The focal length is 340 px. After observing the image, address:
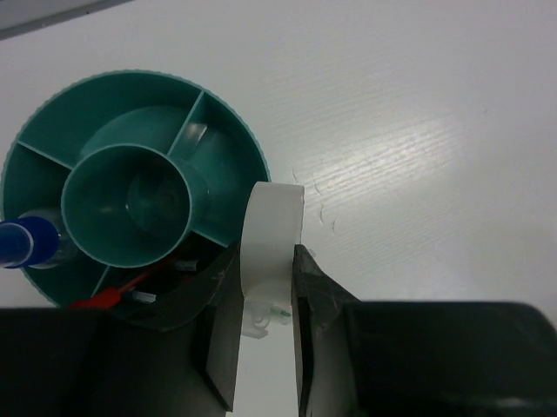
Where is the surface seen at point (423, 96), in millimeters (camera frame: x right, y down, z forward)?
(128, -104, 302)

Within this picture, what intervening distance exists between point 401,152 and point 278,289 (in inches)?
8.54

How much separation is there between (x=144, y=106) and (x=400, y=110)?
21.2 cm

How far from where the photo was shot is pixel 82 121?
0.205 meters

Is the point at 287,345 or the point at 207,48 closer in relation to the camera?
the point at 207,48

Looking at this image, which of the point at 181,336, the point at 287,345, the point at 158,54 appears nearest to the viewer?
the point at 181,336

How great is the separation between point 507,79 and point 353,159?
0.165 metres

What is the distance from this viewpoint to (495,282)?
321mm

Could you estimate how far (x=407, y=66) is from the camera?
0.982 ft

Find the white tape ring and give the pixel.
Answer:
(271,218)

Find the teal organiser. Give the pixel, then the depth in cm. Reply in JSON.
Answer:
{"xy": [131, 80], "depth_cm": 19.4}

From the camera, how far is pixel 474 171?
0.312 meters

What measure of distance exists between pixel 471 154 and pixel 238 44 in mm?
230

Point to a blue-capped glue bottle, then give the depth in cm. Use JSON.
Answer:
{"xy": [25, 244], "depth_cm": 14.9}

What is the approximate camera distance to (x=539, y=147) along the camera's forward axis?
0.318 meters

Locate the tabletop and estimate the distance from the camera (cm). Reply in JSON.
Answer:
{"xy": [418, 104], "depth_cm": 30.2}

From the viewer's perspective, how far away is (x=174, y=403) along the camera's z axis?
0.063 metres

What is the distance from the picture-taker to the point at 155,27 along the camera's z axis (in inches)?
10.81

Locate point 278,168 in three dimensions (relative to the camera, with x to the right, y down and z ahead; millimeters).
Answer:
(-2, -39, 292)

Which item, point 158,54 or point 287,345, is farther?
point 287,345

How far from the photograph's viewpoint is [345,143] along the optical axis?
0.975ft
